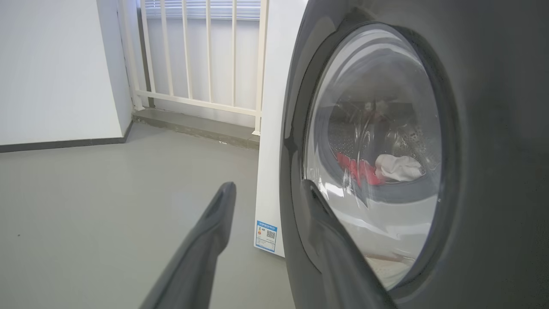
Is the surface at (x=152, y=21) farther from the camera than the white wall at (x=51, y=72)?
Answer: Yes
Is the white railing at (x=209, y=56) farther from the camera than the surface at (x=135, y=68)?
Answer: No
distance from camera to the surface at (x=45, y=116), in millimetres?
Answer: Depth: 1055 millimetres.
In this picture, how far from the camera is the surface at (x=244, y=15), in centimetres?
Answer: Roughly 107.8 centimetres.
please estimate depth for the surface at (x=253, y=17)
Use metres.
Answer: Its depth is about 1.071 metres.
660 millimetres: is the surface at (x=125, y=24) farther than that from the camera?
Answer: Yes
